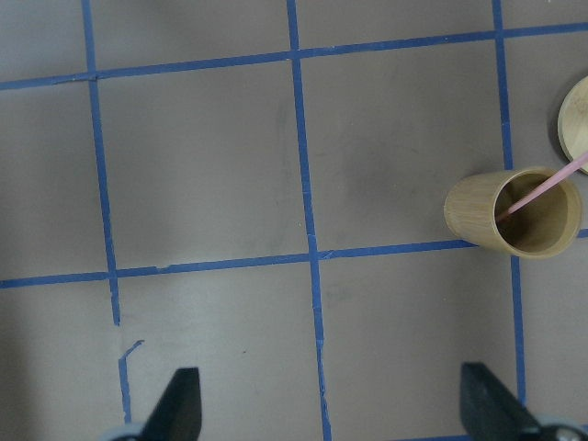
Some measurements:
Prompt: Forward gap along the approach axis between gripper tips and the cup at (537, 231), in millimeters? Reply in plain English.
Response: About 270 mm, forward only.

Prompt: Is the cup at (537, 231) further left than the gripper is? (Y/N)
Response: N

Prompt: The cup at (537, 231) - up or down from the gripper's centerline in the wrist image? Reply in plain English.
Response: Shift up, then it points at the cup at (537, 231).

